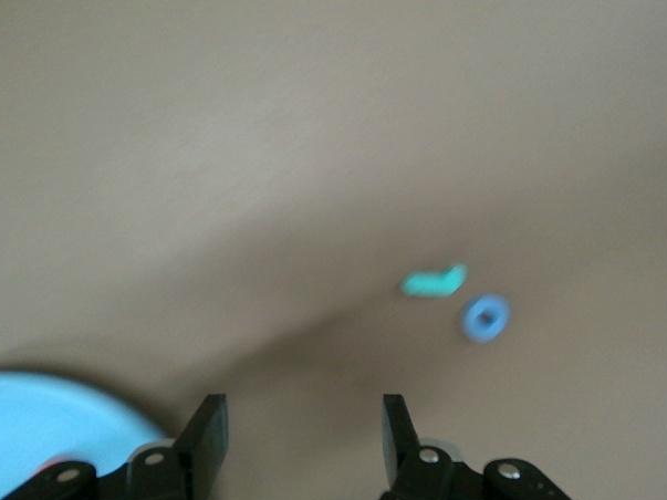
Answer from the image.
How far into the scene is the blue plate, counting from the camera? It may not be in the frame, in which case answer "can't see it". Answer: Around 22.5cm.
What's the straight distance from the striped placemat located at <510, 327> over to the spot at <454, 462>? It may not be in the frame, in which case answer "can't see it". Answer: can't see it
Tell me the distance between the camera and the spot at <216, 152>. Answer: Around 23.1cm.
